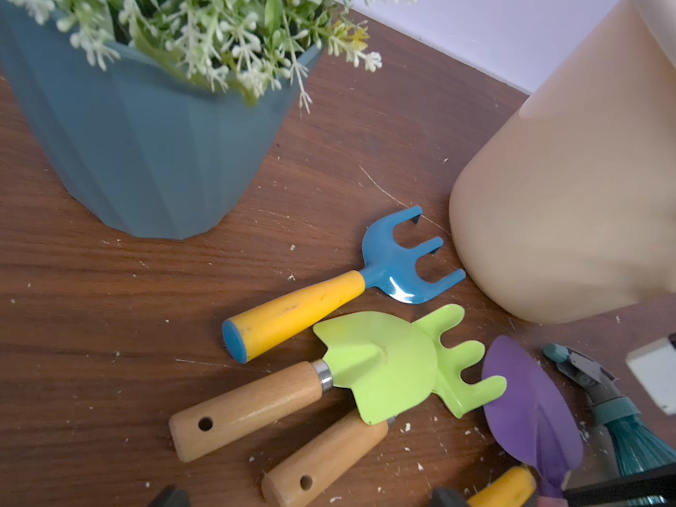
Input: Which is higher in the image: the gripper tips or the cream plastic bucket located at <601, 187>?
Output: the cream plastic bucket located at <601, 187>
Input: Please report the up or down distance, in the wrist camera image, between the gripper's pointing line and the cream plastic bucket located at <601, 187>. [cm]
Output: 4.7 centimeters up
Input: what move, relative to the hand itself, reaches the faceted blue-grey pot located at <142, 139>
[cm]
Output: 6.1 centimeters left, 7.8 centimeters up, 7.8 centimeters forward
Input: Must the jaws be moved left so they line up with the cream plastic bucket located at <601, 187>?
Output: no
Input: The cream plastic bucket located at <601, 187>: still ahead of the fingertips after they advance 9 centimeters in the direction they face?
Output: yes
